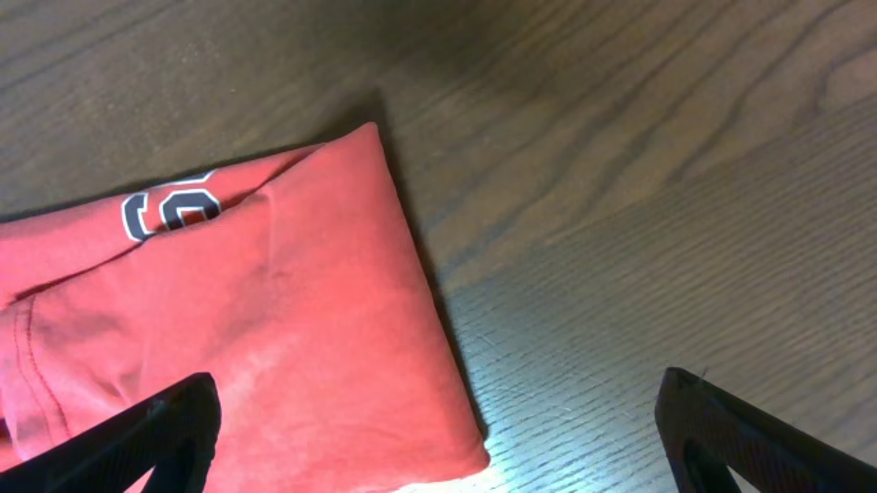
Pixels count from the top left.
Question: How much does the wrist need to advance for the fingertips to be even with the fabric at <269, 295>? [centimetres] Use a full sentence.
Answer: Projected onto the approach axis, the distance from the fingertips to the fabric at <269, 295> comes to 9.9 cm.

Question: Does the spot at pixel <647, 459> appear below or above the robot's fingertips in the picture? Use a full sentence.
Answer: In the picture, the spot at pixel <647, 459> is below the robot's fingertips.

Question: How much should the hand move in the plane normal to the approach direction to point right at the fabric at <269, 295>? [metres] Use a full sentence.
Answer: To center the fabric at <269, 295> on the tool axis, the gripper moves 0.074 m to the left and 0.032 m down.

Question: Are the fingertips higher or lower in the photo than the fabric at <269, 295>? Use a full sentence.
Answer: In the photo, the fingertips appear lower than the fabric at <269, 295>.

